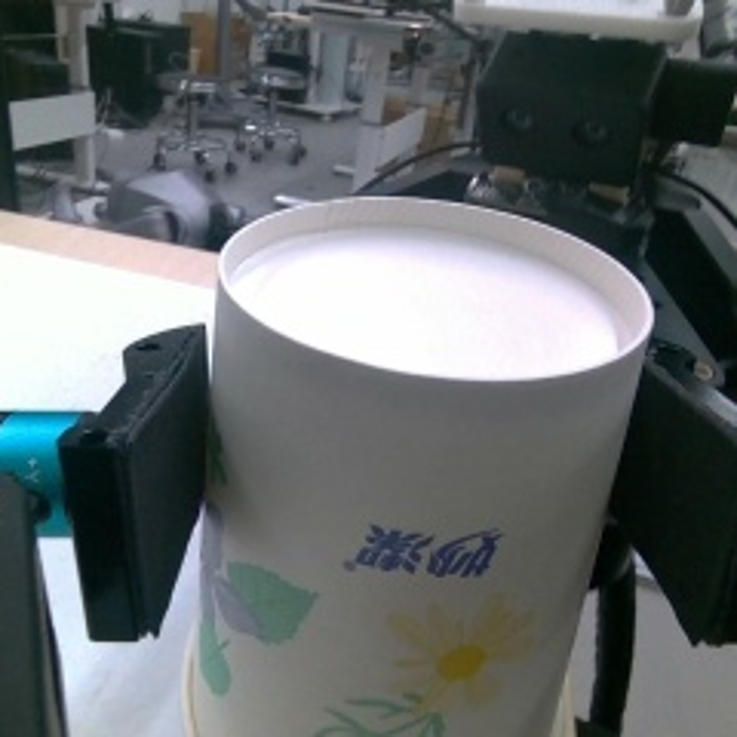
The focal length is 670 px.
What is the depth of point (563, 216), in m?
0.171
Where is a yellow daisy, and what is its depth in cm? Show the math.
Location: (462, 649)
Opposite edges: (397, 664), (531, 646)
Size in pixels = √((531 − 397)² + (664 − 646)²) = 135 px
Real size ≈ 1.8 cm
Distance from the camera = focal length × real size / size in pixels = 670 × 1.8 / 135 = 8.9 cm
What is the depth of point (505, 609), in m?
0.082
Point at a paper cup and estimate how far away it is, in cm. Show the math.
Location: (434, 330)
Opposite edges: (212, 461), (610, 487)
Size in pixels = √((610 − 212)² + (487 − 461)²) = 399 px
Real size ≈ 5.2 cm
Distance from the camera = focal length × real size / size in pixels = 670 × 5.2 / 399 = 8.7 cm
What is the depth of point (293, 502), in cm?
7.9
